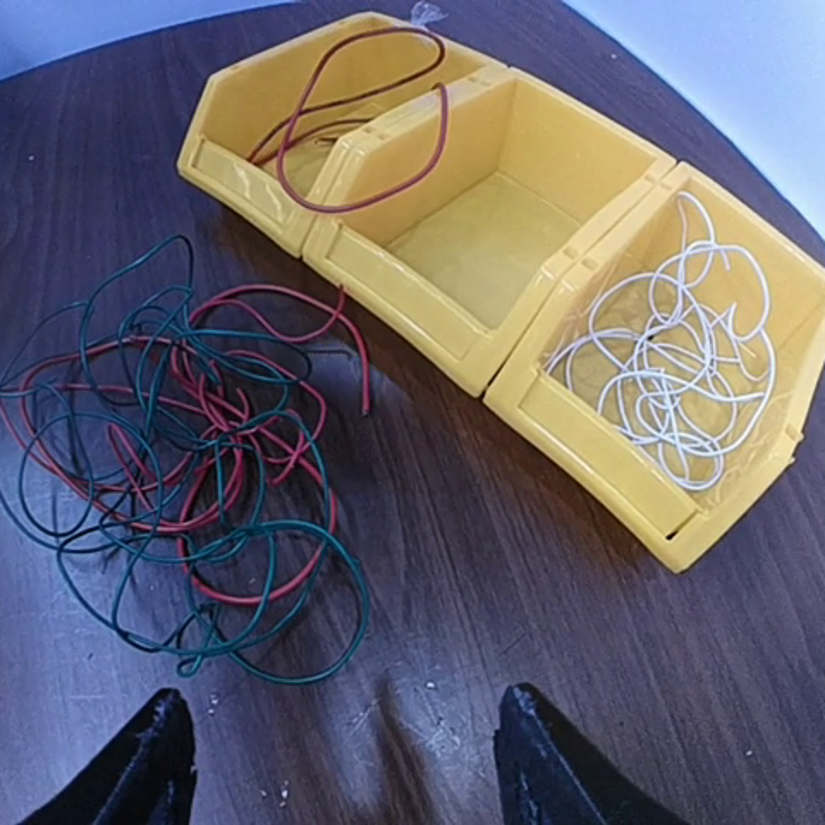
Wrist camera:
[request] how far left or right do the fingers have to go to be in line with the yellow bin at pixel (678, 523)
Report lengths in cm. Round it.
[reply] 14 cm to the right
[request] From the fingertips, how far forward (along the gripper axis) is the yellow bin at pixel (678, 523)? Report lengths in cm. Round it.
[reply] 11 cm
